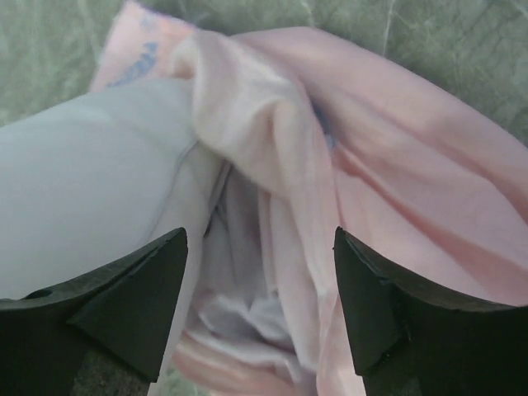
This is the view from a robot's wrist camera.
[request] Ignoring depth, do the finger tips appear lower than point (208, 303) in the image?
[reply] No
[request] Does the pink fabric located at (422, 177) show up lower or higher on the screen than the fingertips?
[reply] Higher
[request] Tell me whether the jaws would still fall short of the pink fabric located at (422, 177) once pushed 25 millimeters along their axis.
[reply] Yes
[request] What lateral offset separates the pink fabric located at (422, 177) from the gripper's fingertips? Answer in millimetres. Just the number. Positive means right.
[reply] +96
